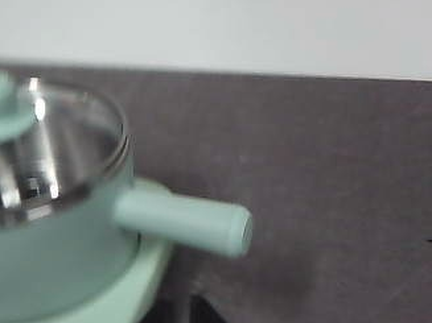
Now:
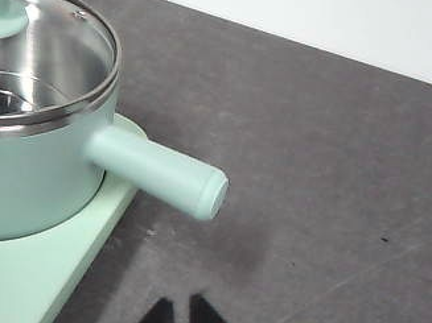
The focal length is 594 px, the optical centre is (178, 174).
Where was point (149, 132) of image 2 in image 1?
[175, 188]
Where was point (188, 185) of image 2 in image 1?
[212, 226]
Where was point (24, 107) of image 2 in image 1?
[52, 192]
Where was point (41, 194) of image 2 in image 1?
[80, 267]
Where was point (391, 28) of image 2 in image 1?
[387, 39]
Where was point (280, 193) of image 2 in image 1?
[314, 218]
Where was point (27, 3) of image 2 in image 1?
[33, 98]
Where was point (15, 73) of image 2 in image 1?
[38, 165]
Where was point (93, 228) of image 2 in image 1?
[136, 288]
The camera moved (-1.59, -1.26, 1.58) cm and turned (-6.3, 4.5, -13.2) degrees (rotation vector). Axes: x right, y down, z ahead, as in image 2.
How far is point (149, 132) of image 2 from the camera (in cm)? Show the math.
Same point in image 1: (175, 188)
Lens distortion: small
With the camera's turn undone = (175, 188) rotated by (6.3, -4.5, 13.2) degrees = (133, 117)
Parallax in x = 133 - 149 = -16 px
Pixels from centre = 133 - 178 = -45 px
Depth = (focal length * move right - pixels from centre * move ahead) / parallax = (594 * (-1.59) - (-45) * 1.58) / (-16) = (-944.46 - (-71.1)) / (-16) = -873.36 / (-16) = 54.6 cm
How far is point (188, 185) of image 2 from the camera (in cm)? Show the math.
Same point in image 1: (212, 226)
Lens distortion: small
With the camera's turn undone = (212, 226) rotated by (6.3, -4.5, 13.2) degrees = (160, 162)
Parallax in x = 160 - 188 = -28 px
Pixels from centre = 160 - 178 = -18 px
Depth = (focal length * move right - pixels from centre * move ahead) / parallax = (594 * (-1.59) - (-18) * 1.58) / (-28) = (-944.46 - (-28.44)) / (-28) = -916.02 / (-28) = 32.7 cm
